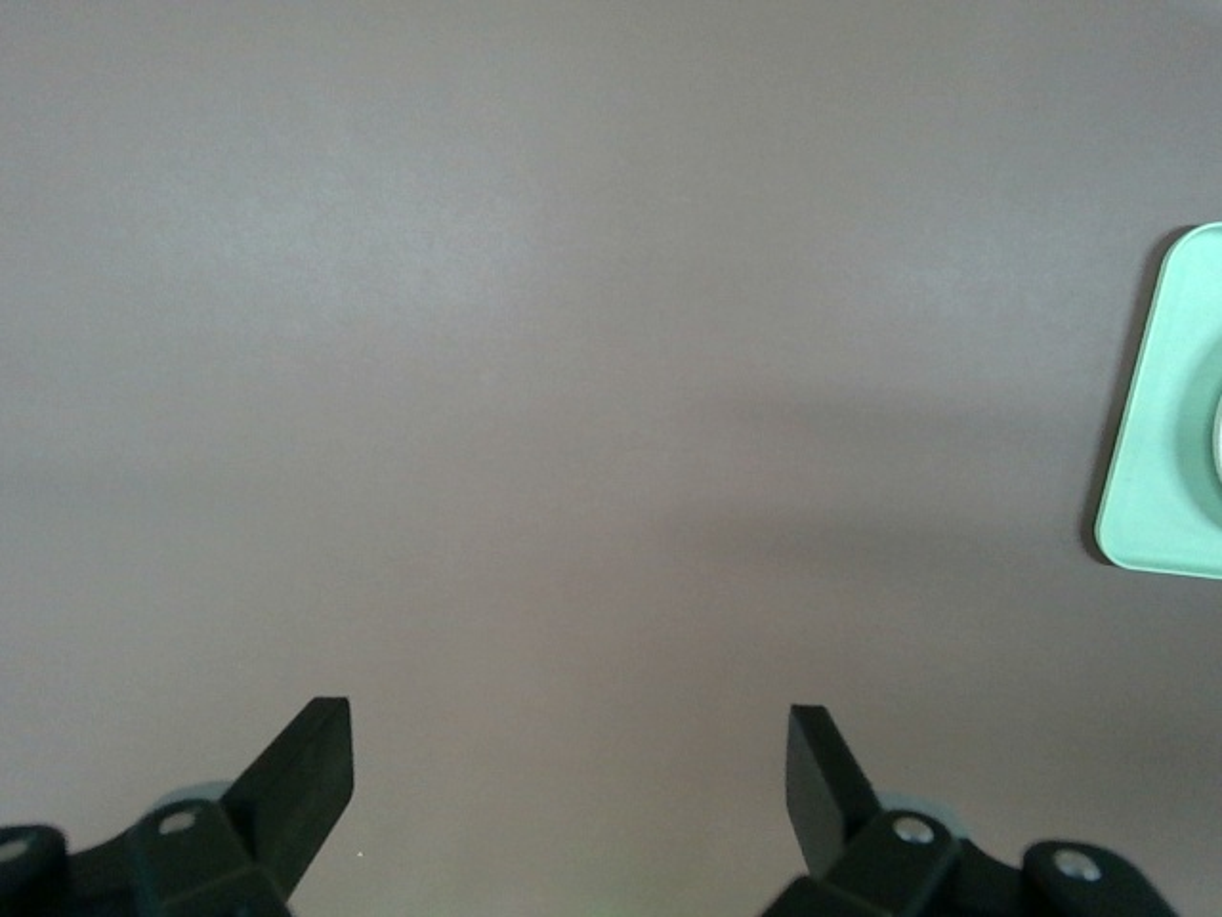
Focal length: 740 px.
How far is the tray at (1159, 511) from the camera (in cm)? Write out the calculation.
Real size ≈ 22.8 cm
Edges: (1158, 281), (1158, 570)
Apparent size = 570 - 281 = 289 px
Depth = focal length * real size / apparent size = 740 * 22.8 / 289 = 58.4 cm
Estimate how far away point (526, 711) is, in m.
0.617
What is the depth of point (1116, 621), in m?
0.605
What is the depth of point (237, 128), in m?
0.530
